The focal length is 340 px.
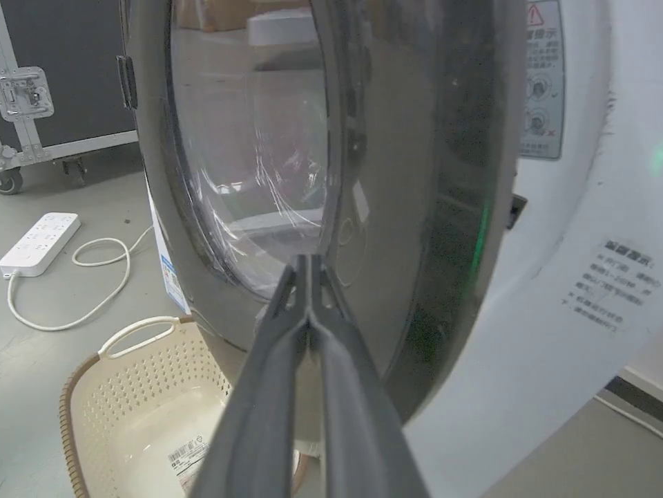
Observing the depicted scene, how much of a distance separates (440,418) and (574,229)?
0.196 meters

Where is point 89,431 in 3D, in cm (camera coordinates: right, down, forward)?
(-31.7, 24.1, 40.9)

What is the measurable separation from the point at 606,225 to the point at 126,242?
3.214 feet

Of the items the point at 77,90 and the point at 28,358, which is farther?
the point at 77,90

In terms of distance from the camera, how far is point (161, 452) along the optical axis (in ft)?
1.586

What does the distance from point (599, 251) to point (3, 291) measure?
99.8cm

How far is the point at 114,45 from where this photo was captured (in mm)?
893

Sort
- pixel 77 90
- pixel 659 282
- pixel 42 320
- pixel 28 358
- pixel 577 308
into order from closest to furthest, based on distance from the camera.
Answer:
pixel 659 282 < pixel 577 308 < pixel 28 358 < pixel 42 320 < pixel 77 90

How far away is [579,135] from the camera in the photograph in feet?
0.590

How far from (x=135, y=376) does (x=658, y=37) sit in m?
0.630

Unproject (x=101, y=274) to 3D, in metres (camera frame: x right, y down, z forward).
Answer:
(-0.551, 0.063, 0.761)

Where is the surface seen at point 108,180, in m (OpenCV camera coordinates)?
(-0.789, -0.241, 1.121)

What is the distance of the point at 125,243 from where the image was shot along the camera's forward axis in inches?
34.19

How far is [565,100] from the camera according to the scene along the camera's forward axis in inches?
7.13

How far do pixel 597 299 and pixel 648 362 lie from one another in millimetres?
681

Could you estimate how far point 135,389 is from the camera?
0.501 m

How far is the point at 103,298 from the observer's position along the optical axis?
0.703 m

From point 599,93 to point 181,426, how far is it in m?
0.623

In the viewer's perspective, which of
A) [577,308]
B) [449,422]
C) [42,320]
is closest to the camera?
[577,308]

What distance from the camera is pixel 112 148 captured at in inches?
52.74

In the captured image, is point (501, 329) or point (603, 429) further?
point (603, 429)

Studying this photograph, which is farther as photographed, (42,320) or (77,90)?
(77,90)

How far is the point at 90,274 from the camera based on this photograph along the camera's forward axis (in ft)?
2.480
